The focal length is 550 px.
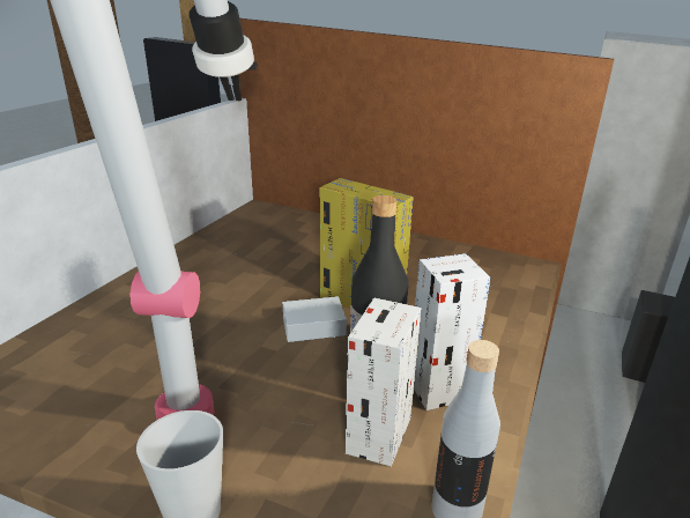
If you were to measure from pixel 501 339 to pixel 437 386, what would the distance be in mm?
224

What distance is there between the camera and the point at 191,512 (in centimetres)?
58.6

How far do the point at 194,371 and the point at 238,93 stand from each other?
417mm

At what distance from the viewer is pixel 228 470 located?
68.5cm

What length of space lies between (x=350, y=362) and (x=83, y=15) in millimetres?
415

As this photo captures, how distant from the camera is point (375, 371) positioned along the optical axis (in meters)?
0.63

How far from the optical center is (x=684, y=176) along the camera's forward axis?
6.423ft

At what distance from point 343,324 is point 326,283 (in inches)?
4.69

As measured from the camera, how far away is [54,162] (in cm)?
92.7

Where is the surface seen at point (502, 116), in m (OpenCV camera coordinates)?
(0.326, -0.295, 1.106)

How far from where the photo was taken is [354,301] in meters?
0.72

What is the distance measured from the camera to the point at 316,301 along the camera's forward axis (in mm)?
966

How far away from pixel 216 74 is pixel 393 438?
54.6 centimetres

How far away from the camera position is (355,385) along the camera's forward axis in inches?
25.46

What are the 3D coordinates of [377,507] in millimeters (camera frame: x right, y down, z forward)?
(38, 288, 633)

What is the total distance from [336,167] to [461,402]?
2.863ft

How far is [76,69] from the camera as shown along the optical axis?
48.8cm

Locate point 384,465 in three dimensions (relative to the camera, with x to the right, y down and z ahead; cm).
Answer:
(5.1, 26.1, 68.7)
